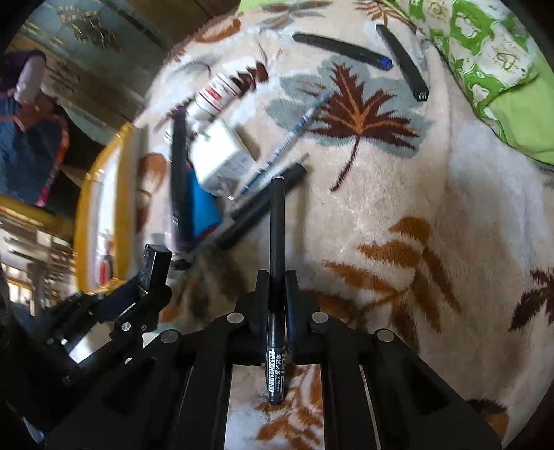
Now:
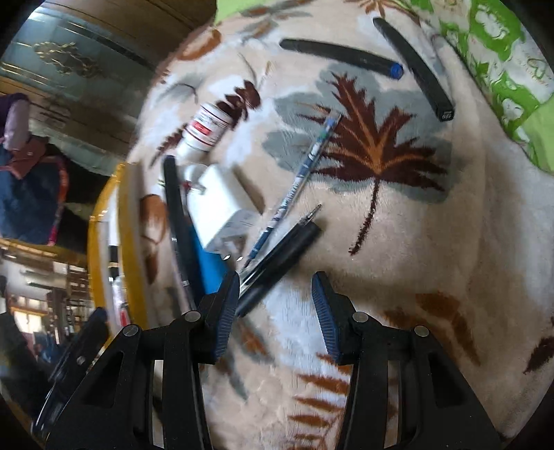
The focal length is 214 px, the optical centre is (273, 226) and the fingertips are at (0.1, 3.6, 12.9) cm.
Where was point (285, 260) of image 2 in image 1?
[272, 197]
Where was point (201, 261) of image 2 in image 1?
[194, 201]
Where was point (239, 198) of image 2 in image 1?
[239, 146]
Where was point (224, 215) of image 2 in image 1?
[225, 155]
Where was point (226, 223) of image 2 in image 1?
[225, 162]
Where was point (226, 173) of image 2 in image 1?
[230, 129]
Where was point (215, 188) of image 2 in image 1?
[219, 135]
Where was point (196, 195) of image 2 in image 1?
[200, 142]
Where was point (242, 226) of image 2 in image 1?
[238, 168]
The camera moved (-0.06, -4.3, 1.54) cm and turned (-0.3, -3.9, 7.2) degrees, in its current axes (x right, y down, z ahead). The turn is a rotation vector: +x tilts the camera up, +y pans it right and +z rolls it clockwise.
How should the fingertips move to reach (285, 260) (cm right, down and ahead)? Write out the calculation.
In image 1: (272, 197)
Lens distortion: small
Corrected for the turn = (272, 197) rotated by (0.3, 3.9, -7.2) degrees = (283, 195)
Shift in y = 195 - 260 = -65 px
Pixels from centre = 195 - 226 = -31 px
Depth = (focal length · move down - pixels from centre · move ahead) / shift = (214 · (-4.3) - (-31) · 1.54) / (-65) = (-920.2 - (-47.74)) / (-65) = -872.46 / (-65) = 13.4 cm
Right of the camera = (x - centre x) · depth / focal length = (285 - 273) · 13.4 / 214 = 0.8 cm
Down from the camera = (y - centre y) · depth / focal length = (260 - 226) · 13.4 / 214 = 2.1 cm
From the fingertips = (right, down, depth) - fingertips = (0.8, 2.1, 13.4) - (0.1, 3.6, 12.9) = (0.7, -1.5, 0.5) cm
Between the fingers? maybe
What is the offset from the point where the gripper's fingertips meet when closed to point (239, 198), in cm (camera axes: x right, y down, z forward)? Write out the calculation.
In image 1: (239, 146)
Lens distortion: too large to triangulate
Depth by eye ≈ 14.3 cm
Right of the camera = (x - centre x) · depth / focal length = (239 - 273) · 14.3 / 214 = -2.3 cm
Down from the camera = (y - centre y) · depth / focal length = (198 - 226) · 14.3 / 214 = -1.9 cm
From the fingertips = (right, down, depth) - fingertips = (-2.3, -1.9, 14.3) - (0.1, 3.6, 12.9) = (-2.4, -5.5, 1.4) cm
Between the fingers? no
